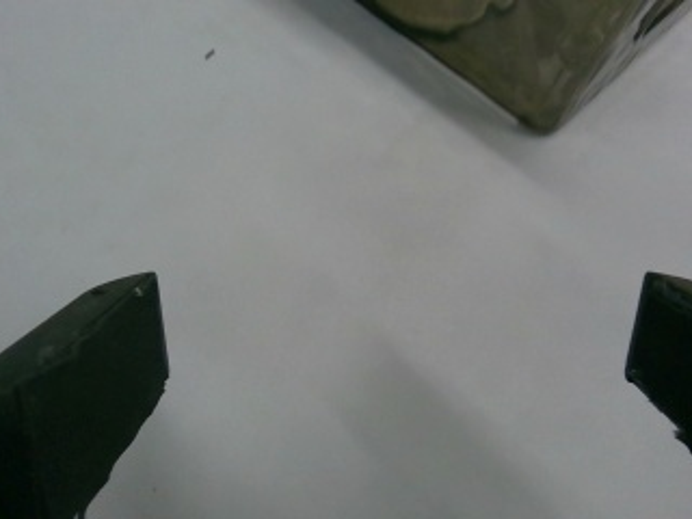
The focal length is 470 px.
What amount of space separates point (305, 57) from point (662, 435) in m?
0.198

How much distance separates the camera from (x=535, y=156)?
0.192 metres

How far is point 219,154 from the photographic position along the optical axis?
18.4cm

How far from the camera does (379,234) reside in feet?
0.566

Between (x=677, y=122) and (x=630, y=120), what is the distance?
22mm

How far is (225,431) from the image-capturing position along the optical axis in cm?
14.2

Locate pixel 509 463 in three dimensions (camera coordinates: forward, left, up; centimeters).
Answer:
(14.2, -5.0, -6.2)

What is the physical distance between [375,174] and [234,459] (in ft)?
0.368

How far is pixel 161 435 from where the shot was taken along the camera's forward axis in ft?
0.460

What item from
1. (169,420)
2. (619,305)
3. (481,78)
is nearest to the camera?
(169,420)

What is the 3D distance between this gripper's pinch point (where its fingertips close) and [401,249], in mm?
60

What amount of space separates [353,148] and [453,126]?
0.144 feet

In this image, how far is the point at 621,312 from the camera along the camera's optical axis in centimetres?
16.5

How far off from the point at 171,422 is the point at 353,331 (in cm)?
6.2

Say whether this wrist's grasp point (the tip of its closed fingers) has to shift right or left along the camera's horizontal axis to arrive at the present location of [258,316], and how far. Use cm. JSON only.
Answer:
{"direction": "left", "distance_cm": 4.0}

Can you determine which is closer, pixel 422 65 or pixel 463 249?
pixel 463 249

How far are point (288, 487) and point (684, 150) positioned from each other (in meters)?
0.207

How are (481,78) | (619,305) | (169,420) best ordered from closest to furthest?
1. (169,420)
2. (619,305)
3. (481,78)

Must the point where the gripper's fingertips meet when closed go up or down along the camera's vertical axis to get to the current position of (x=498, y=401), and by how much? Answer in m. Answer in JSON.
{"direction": "down", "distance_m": 0.037}

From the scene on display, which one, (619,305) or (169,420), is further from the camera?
(619,305)

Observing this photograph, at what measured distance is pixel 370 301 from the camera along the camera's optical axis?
0.530 ft

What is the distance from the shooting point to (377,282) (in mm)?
165

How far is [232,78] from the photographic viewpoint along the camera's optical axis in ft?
0.658

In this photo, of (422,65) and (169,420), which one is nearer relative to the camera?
(169,420)

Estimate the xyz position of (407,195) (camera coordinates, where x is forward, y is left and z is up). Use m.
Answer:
(0.180, -0.024, 0.025)

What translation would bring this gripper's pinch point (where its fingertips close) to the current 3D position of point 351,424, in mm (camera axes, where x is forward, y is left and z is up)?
(32, 9, -43)

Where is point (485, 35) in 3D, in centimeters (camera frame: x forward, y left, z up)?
(18.0, -5.4, 8.6)
